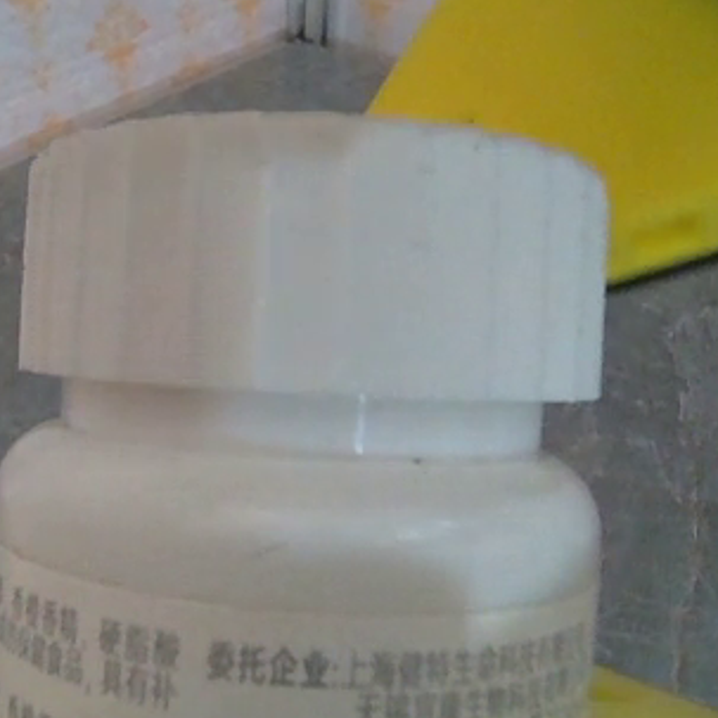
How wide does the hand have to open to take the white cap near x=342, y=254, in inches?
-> 0.6 inches
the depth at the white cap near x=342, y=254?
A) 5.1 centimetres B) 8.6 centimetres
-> A)
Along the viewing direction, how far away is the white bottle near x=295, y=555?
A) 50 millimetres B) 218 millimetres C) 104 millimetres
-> A)
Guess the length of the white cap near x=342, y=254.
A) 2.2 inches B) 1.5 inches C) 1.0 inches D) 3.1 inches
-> B)
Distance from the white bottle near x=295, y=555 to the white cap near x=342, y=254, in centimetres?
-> 1.6 centimetres
